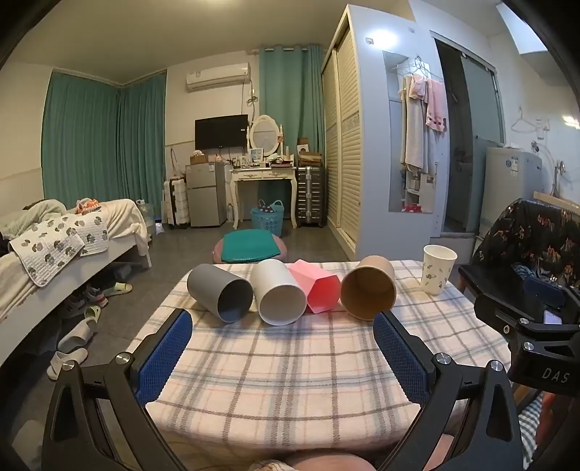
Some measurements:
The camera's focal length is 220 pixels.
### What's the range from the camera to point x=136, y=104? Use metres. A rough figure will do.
The depth is 2.4 meters.

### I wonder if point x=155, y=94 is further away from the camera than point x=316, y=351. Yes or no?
yes

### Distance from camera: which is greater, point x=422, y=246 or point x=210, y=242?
Point x=210, y=242.

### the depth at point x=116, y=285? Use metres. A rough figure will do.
It's roughly 1.2 meters from the lens.

